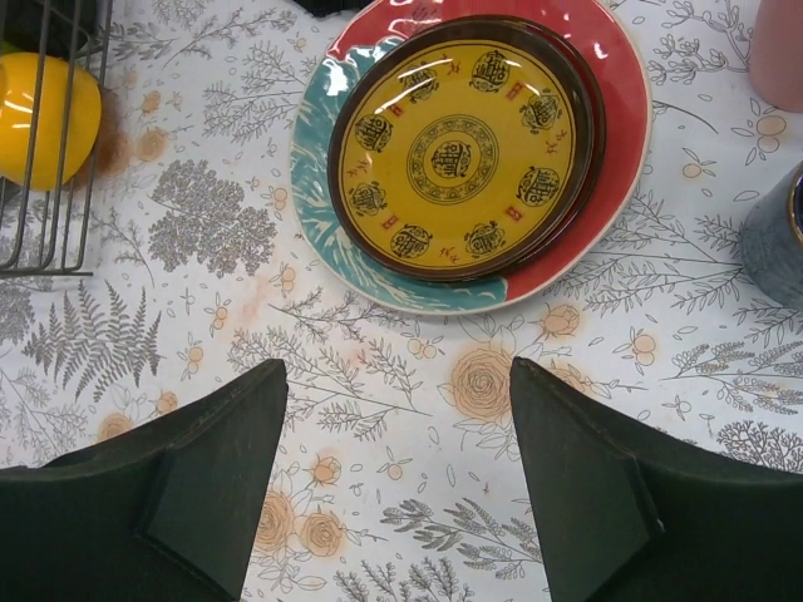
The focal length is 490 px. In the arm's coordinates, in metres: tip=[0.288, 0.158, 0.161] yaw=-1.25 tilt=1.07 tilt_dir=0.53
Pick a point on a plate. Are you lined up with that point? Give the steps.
Plate: pixel (385, 24)
Where the gripper would land if it went straight down: (489, 378)
Offset right in the image: about -0.055 m
Offset up in the image: about 0.225 m
Image right, in the arm's axes = (cos(yaw), sin(yaw)) = (cos(-1.25), sin(-1.25)) = (0.315, -0.949)
Image up, in the arm's axes = (-sin(yaw), cos(yaw)) = (0.949, 0.315)
Move = offset right * image right + offset up * image up = -0.055 * (0.315, -0.949) + 0.225 * (0.949, 0.315) = (0.196, 0.123) m
Target = tip + move = (0.288, 0.158) + (0.196, 0.123) = (0.484, 0.281) m
Length of the move = sqrt(0.196^2 + 0.123^2) = 0.231 m
Lined up (within 0.02 m)? 0.231 >= 0.02, so no
